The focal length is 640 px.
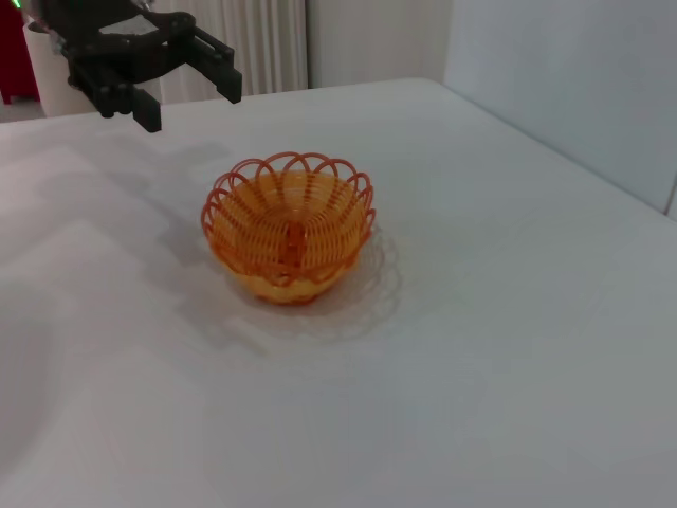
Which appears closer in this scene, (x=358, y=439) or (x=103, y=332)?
(x=358, y=439)

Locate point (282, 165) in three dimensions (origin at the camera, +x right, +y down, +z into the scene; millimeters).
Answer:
(-61, -88, 624)

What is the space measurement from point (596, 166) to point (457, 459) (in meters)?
0.392

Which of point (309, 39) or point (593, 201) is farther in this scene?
point (309, 39)

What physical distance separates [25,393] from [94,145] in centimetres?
37.3

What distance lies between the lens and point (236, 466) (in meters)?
0.314

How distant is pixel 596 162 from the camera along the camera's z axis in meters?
0.611

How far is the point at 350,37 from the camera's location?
1203 mm

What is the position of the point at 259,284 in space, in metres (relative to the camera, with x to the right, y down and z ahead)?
(-0.055, 0.019, 0.415)

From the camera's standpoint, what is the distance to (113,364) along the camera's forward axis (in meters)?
0.378

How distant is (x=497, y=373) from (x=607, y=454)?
0.072 meters

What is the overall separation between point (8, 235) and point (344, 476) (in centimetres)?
35.1

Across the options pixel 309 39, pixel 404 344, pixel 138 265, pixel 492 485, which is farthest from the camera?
pixel 309 39

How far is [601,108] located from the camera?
593mm

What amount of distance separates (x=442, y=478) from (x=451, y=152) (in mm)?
411

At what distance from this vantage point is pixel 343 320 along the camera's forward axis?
0.414 metres

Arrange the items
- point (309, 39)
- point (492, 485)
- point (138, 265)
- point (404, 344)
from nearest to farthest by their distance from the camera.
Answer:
point (492, 485)
point (404, 344)
point (138, 265)
point (309, 39)

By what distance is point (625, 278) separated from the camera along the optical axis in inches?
17.98

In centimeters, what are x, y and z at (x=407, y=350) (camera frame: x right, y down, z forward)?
(3.8, 5.8, 38.8)

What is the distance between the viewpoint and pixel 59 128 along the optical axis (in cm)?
70.7

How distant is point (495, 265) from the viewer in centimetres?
47.2

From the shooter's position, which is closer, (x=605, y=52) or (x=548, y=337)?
(x=548, y=337)

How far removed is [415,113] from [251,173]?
0.793ft
